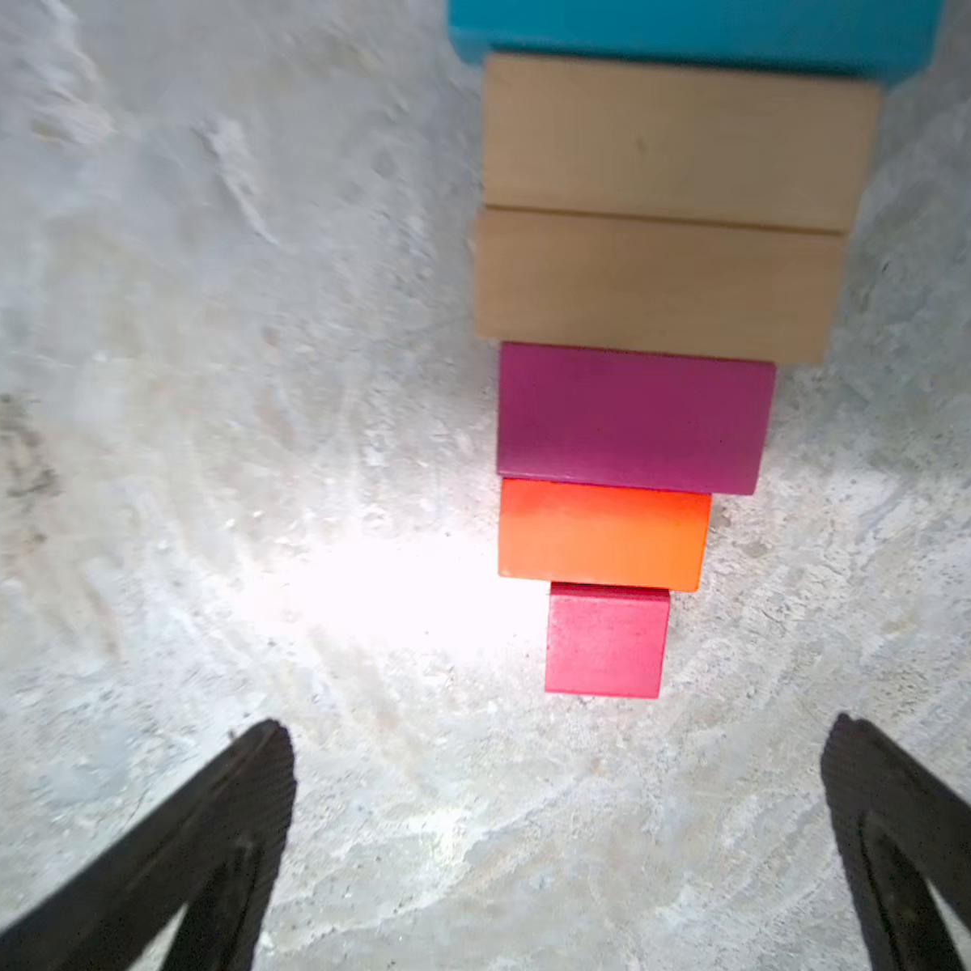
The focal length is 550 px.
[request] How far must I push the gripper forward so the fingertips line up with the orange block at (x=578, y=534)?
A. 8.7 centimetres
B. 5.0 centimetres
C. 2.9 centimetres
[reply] B
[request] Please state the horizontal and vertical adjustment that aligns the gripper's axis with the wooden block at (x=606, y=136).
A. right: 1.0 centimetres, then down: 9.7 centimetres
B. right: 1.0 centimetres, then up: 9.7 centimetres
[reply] B
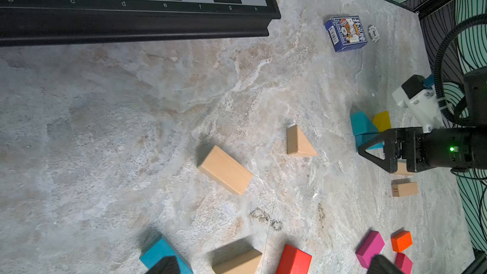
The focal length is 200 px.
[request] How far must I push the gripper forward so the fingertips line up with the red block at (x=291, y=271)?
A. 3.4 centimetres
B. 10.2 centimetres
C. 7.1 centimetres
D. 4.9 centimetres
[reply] B
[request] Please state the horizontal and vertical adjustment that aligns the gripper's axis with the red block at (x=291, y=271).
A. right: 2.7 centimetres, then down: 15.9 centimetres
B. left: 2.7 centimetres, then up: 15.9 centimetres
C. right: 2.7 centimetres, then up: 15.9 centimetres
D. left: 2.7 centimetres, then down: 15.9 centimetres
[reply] A
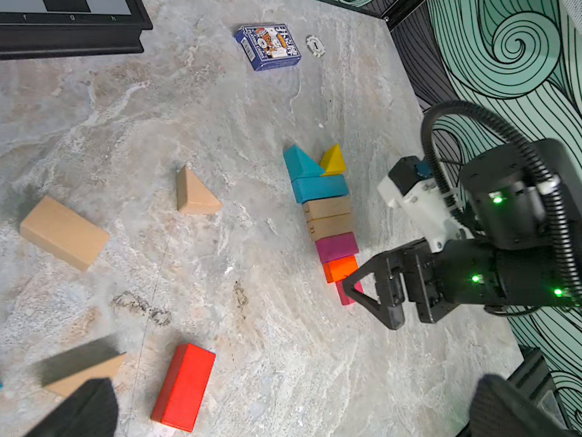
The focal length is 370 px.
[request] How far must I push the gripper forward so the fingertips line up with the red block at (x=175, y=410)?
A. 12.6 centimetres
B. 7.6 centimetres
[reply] A
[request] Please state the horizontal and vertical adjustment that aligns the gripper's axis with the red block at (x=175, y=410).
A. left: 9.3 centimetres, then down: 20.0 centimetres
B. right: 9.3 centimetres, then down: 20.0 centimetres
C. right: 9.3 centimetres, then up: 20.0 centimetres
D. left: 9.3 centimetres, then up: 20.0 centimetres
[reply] A
